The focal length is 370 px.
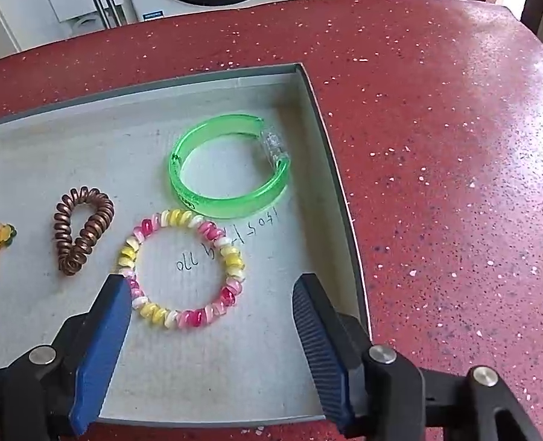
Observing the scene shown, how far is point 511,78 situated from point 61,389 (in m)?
0.382

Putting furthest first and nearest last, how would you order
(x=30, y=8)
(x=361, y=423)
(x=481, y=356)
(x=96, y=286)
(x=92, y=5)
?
(x=92, y=5) > (x=30, y=8) > (x=96, y=286) > (x=481, y=356) > (x=361, y=423)

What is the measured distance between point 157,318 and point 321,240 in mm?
95

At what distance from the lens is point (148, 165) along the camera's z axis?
23.8 centimetres

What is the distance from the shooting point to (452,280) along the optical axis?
0.189m

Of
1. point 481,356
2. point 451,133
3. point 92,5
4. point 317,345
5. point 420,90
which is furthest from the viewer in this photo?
point 92,5

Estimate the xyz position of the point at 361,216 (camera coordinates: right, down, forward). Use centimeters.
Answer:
(5.3, -0.2, 21.4)

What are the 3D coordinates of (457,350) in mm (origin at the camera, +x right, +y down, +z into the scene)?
(99, 69, 169)

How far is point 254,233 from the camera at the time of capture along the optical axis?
0.207m

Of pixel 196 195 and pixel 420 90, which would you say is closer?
pixel 196 195

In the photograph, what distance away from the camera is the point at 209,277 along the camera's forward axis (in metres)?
0.193

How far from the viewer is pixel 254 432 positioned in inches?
6.11

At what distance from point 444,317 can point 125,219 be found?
0.193 meters

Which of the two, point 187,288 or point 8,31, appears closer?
point 187,288

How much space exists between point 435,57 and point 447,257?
0.199 m

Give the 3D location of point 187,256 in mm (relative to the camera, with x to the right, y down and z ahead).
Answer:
(-46, 20, 200)

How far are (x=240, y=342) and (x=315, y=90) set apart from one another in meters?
0.194

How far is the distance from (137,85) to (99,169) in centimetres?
6.6

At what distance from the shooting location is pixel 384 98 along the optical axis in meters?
0.266

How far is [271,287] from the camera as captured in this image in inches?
7.48

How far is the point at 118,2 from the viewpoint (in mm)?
937

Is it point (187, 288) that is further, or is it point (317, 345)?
point (187, 288)

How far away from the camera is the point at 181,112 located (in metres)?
0.256
